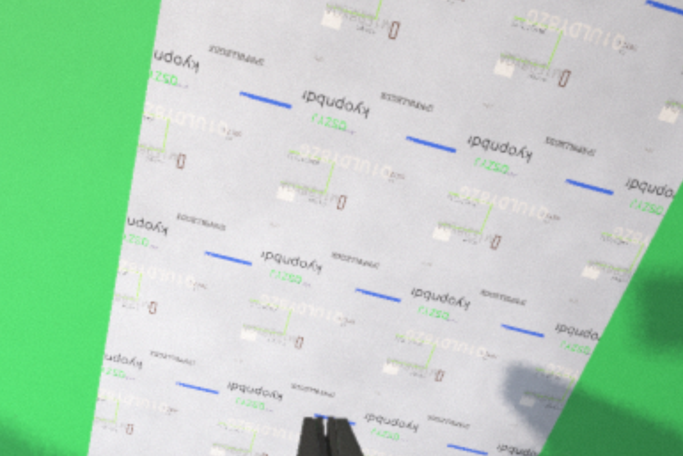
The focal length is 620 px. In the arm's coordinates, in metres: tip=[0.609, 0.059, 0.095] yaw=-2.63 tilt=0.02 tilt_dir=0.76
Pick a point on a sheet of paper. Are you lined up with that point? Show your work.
Sheet of paper: pixel (382, 206)
Spot straight below the gripper: (308, 231)
Gap right in the picture ≈ 0.030 m
Gap up in the picture ≈ 0.012 m
Picture right, in the arm's axes = (cos(yaw), sin(yaw)) = (cos(-2.63), sin(-2.63)) = (-0.872, -0.490)
Picture up, in the arm's axes = (-sin(yaw), cos(yaw)) = (0.490, -0.872)
Move = gap right × picture right + gap up × picture up = 0.030 × (-0.872, -0.490) + 0.012 × (0.490, -0.872) = (-0.020, -0.025) m
New position = tip + move = (0.609, 0.059) + (-0.020, -0.025) = (0.589, 0.034) m
Distance to move = √((-0.020)² + (-0.025)²) = 0.032 m
Lined up (within 0.02 m)? 0.032 ≥ 0.02, so no
